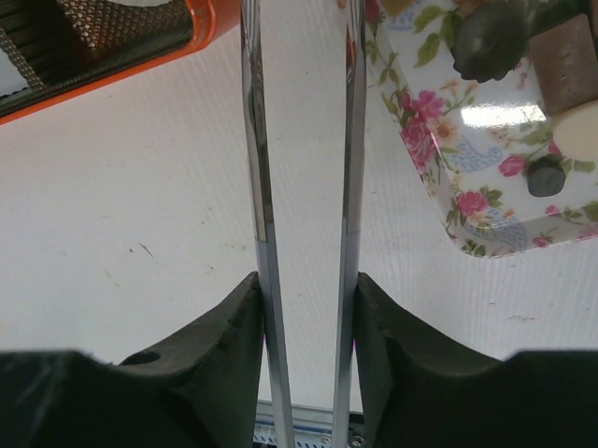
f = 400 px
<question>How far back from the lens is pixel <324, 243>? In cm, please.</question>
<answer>28.1 cm</answer>
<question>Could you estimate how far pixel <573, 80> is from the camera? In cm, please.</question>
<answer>16.1 cm</answer>
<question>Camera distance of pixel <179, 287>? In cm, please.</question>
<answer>36.1 cm</answer>
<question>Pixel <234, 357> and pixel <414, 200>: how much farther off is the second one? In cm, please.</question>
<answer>15.7 cm</answer>
